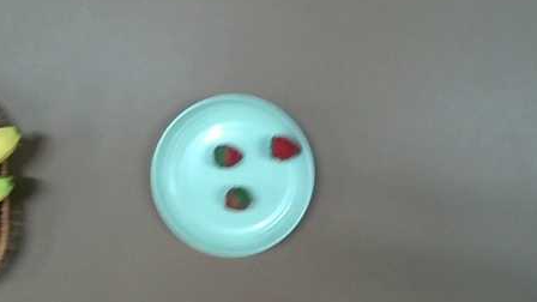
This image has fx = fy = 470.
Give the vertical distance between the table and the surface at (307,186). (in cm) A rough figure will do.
2
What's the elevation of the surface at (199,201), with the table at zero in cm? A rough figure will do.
0
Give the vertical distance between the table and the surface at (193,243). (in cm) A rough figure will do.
2
